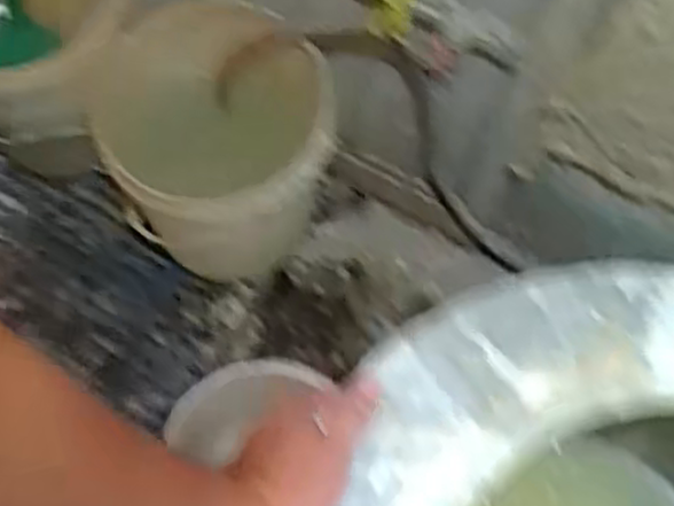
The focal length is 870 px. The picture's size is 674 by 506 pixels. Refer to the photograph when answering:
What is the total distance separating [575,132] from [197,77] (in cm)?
62.1

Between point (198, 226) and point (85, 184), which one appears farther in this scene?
point (85, 184)

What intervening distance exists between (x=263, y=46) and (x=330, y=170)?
12.76 inches

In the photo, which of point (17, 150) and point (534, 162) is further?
point (17, 150)

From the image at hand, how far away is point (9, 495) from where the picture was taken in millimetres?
343

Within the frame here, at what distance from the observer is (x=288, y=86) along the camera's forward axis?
133.9 cm

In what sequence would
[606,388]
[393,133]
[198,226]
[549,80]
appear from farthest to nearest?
[393,133]
[198,226]
[549,80]
[606,388]

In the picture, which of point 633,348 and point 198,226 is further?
point 198,226

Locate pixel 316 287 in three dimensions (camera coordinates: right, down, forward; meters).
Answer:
(-0.037, 0.060, 1.543)

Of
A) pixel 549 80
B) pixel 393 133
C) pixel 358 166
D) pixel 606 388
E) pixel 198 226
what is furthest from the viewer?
pixel 358 166

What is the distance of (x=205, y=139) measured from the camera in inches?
58.84

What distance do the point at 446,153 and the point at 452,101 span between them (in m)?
0.118

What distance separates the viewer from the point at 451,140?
1.221 m

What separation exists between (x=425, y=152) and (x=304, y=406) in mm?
822

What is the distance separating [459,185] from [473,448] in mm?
852

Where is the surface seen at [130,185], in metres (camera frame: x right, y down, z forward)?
(-0.269, -0.088, 1.107)

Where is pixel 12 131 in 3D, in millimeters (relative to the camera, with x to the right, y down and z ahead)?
(-508, -190, 1315)

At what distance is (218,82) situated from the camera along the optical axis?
139.8 centimetres

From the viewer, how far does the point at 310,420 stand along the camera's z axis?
52.0 centimetres

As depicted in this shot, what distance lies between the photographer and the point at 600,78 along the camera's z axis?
0.998 metres

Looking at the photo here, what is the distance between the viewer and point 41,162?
1537 mm

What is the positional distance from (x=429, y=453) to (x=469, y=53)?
65.8 centimetres

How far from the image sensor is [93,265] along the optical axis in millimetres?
1470
